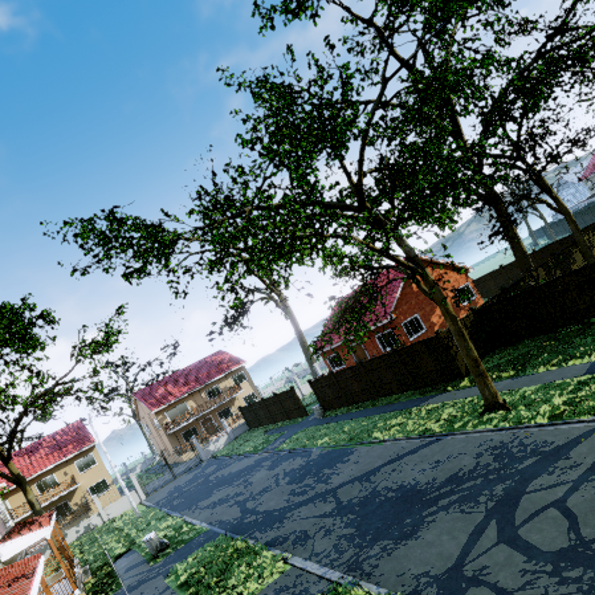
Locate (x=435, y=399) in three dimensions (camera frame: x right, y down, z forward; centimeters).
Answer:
(624, 480, 1951)

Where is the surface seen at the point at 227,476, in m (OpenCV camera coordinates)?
(-4.66, 11.87, 26.50)

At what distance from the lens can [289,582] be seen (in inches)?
406

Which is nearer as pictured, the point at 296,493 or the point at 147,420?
the point at 296,493

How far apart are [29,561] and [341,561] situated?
8079 mm

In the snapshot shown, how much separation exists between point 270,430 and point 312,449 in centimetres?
1367

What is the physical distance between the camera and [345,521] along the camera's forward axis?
40.2 ft

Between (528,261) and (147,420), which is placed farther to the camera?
(147,420)

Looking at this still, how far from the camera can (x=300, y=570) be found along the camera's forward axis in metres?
10.7

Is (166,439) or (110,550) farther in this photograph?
(166,439)

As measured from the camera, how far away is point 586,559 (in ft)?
22.5

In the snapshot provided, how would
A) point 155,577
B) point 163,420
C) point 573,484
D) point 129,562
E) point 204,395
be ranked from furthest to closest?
point 204,395
point 163,420
point 129,562
point 155,577
point 573,484

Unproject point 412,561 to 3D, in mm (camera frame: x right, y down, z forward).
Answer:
(2497, 5792, 8886)

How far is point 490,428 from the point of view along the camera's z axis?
1364 cm

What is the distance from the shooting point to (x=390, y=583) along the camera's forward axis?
8.52 m

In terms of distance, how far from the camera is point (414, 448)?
50.1 ft

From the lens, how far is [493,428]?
13.5 meters

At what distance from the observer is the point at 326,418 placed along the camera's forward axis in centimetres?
2788

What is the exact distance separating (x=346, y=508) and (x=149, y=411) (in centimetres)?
4131

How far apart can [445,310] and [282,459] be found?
1348cm

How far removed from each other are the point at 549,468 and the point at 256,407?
30697 millimetres

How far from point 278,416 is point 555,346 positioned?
23.2 m

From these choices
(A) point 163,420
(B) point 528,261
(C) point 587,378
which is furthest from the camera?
(A) point 163,420
